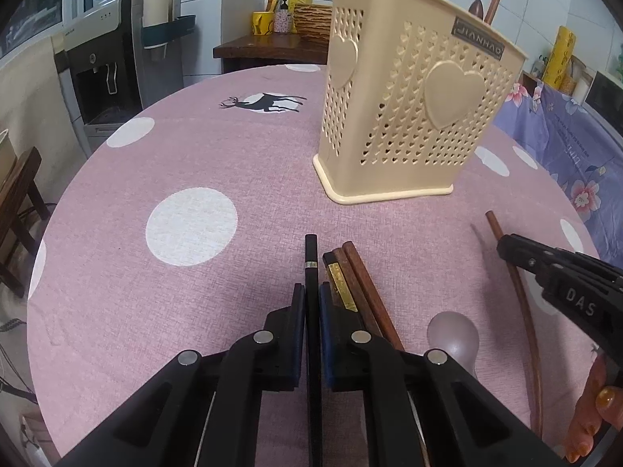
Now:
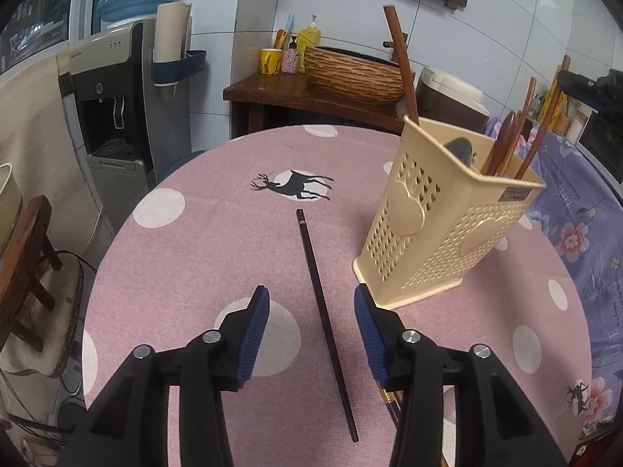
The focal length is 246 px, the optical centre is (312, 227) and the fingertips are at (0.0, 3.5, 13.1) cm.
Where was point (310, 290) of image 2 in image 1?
[258, 180]
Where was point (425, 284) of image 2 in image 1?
[397, 172]
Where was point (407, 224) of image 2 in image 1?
[345, 68]
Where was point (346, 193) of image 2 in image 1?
[317, 107]
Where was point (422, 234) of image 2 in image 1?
[358, 67]
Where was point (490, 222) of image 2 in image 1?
[456, 71]
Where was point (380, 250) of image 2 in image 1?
[331, 121]
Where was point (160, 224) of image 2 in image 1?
[128, 143]
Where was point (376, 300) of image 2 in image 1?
[335, 188]
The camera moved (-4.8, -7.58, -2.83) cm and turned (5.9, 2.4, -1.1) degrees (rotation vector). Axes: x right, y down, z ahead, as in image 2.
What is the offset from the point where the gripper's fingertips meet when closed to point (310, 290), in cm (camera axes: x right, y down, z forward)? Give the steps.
In image 1: (258, 180)
Lens distortion: small
With the camera's turn undone = (258, 180) rotated by (-5.9, -2.4, 1.1) degrees = (249, 204)
Shift in y = 204 - 290 = -86 px
Pixels from centre = 204 - 227 = -23 px
Depth = (focal length × move down - pixels from centre × move ahead) / shift = (246 × (-7.58) - (-23) × (-2.83)) / (-86) = (-1864.68 - 65.09) / (-86) = -1929.77 / (-86) = 22.4 cm
Right of the camera = (x - centre x) × depth / focal length = (310 - 312) × 22.4 / 246 = -0.2 cm
Down from the camera = (y - centre y) × depth / focal length = (290 - 227) × 22.4 / 246 = 5.7 cm
Offset = (right, down, depth) - fingertips = (-0.2, 5.7, 22.4) - (0.0, 3.5, 13.1) = (-0.2, 2.2, 9.3) cm
Between the fingers? no
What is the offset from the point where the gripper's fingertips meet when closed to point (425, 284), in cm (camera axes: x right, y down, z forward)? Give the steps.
In image 1: (397, 172)
Lens distortion: too large to triangulate
Depth ≈ 20.4 cm
Right of the camera ≈ 10.4 cm
Down from the camera ≈ 5.2 cm
Offset = (right, down, depth) - fingertips = (10.4, 5.2, 20.4) - (0.0, 3.5, 13.1) = (10.4, 1.7, 7.3) cm
Between the fingers? no
